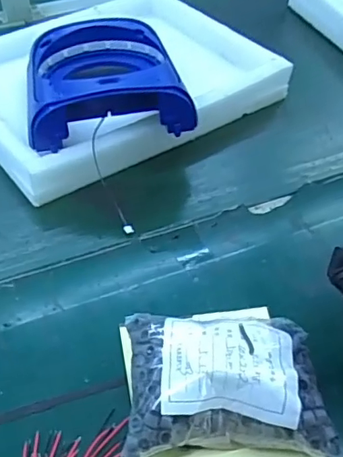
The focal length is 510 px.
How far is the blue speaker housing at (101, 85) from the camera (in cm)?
56.2
